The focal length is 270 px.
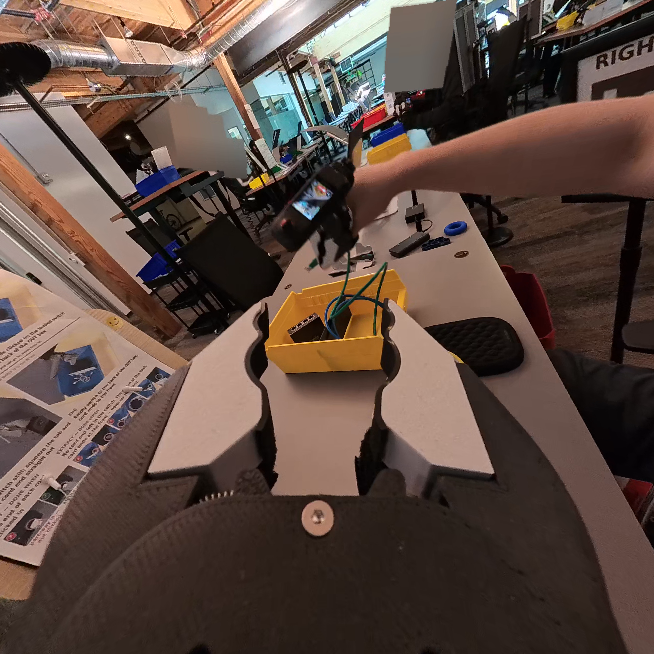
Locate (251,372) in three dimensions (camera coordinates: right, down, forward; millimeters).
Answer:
(-25, 15, 92)

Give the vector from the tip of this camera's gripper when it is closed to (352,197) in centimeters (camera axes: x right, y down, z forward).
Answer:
(3.5, -16.5, 22.9)

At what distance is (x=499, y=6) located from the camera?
4064 millimetres

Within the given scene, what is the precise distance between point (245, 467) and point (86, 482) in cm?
3.3

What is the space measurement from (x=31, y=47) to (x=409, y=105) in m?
1.98

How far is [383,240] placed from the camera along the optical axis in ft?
3.48

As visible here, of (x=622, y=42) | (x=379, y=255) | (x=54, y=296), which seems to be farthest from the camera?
(x=379, y=255)

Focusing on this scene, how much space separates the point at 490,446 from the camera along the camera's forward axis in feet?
0.22

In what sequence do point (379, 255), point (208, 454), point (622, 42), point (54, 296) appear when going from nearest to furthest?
point (208, 454) → point (54, 296) → point (622, 42) → point (379, 255)

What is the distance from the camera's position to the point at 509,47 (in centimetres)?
158.3

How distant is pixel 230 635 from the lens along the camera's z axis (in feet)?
0.13

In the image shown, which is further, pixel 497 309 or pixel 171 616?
pixel 497 309

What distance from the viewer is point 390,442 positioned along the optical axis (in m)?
0.07

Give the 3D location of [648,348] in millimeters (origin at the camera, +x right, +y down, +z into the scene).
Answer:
(559, 37, 477)

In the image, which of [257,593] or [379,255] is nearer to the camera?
[257,593]

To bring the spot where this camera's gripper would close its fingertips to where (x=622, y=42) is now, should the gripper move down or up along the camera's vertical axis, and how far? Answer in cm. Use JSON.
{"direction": "up", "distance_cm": 46.8}

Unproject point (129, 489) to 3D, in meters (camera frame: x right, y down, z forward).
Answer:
(-0.042, 0.035, 0.058)

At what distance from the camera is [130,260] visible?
4.75 m

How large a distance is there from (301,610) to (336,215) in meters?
0.38

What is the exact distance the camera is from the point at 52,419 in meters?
0.37

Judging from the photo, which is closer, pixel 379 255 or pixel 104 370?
pixel 104 370

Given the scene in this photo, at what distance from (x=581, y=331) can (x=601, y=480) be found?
119.4 cm

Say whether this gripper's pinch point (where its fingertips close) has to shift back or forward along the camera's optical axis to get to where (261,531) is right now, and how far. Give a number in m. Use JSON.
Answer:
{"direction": "back", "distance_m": 0.104}

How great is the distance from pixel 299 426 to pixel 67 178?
5.85 meters

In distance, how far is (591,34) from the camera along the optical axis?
9.939 feet

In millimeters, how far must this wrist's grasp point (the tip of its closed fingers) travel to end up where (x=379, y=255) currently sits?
879

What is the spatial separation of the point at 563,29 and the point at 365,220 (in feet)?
16.98
